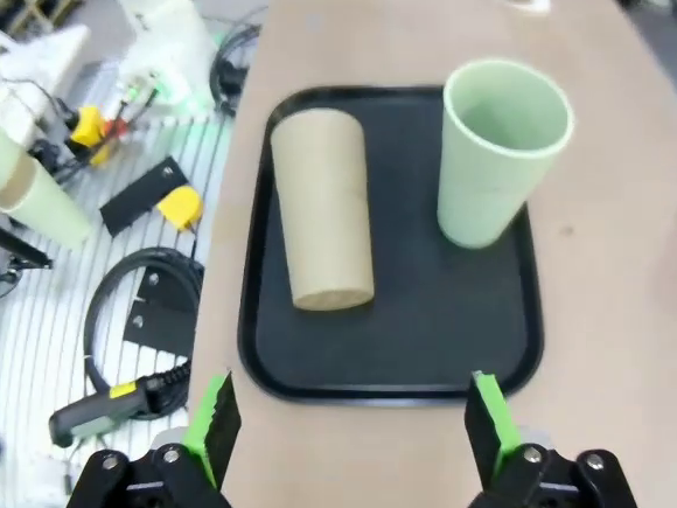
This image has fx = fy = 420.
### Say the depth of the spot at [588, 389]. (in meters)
Maybe 0.314 m.

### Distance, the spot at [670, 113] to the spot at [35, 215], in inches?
Somewhere around 34.9 in.

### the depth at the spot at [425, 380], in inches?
About 13.1 in from the camera.

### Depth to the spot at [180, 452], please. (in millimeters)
Its depth is about 93 mm.

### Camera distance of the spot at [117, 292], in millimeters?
Close to 559 mm.

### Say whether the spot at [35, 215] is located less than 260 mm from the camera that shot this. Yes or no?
No

